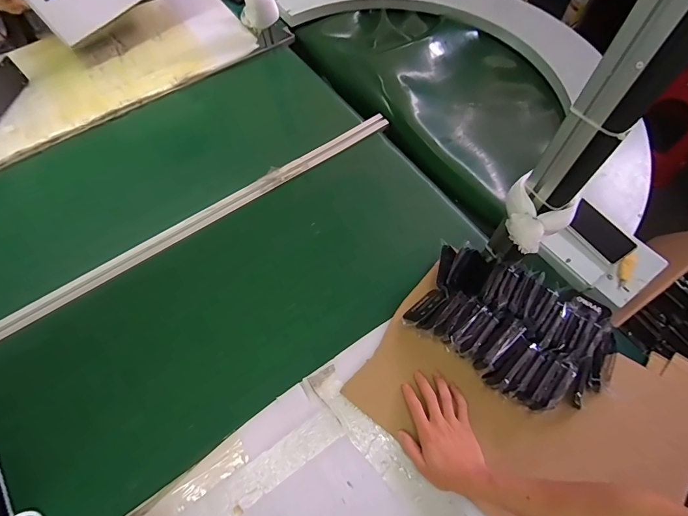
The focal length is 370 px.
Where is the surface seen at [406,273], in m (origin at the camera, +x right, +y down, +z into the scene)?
(0.127, 0.031, 0.758)

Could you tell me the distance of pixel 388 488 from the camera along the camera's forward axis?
596 mm

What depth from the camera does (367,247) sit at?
80.3 centimetres

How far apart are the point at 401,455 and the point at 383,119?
0.750 m

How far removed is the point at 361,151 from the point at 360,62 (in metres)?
0.327

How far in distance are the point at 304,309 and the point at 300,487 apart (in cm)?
29.3

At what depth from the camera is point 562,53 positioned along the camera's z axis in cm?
96.8

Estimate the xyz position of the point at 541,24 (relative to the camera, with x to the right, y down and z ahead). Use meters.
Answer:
(0.548, -0.647, 1.028)

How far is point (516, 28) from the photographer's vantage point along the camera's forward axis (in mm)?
1070

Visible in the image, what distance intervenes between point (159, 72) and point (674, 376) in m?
1.349

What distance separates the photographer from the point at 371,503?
585 millimetres

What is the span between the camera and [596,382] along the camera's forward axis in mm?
589

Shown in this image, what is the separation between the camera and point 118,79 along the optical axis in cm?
103.6

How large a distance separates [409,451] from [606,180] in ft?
2.259

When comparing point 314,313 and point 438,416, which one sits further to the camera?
point 314,313

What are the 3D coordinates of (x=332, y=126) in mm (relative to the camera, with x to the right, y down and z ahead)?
(-30, -349, 994)

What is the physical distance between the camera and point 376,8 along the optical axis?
45.57 inches

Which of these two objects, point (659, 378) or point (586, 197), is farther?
point (586, 197)

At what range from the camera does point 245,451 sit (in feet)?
2.020

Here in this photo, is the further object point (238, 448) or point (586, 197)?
point (586, 197)

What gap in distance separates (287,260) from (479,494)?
1.662ft
